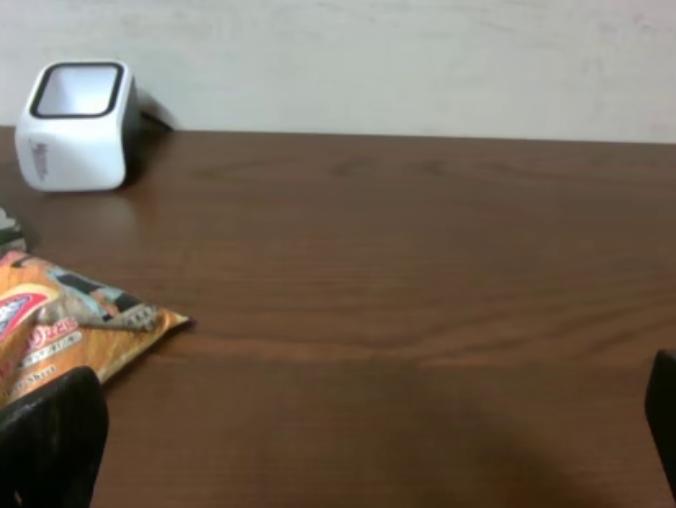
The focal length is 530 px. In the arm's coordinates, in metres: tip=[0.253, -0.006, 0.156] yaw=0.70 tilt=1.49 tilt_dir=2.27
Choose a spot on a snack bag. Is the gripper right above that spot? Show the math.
Snack bag: pixel (33, 323)
Going straight down, the gripper lands: below the picture
Offset right in the picture ≈ -0.172 m
Offset up in the picture ≈ 0.149 m
Picture right, in the arm's axes = (cos(yaw), sin(yaw)) = (cos(0.70), sin(0.70)) = (0.765, 0.644)
Picture up, in the arm's axes = (-sin(yaw), cos(yaw)) = (-0.644, 0.765)
Move = offset right × picture right + offset up × picture up = -0.172 × (0.765, 0.644) + 0.149 × (-0.644, 0.765) = (-0.228, 0.003) m
New position = tip + move = (0.253, -0.006) + (-0.228, 0.003) = (0.025, -0.003) m
Distance to move = √((-0.228)² + 0.003²) = 0.228 m
Lined up (within 0.02 m)? 0.228 ≥ 0.02, so no
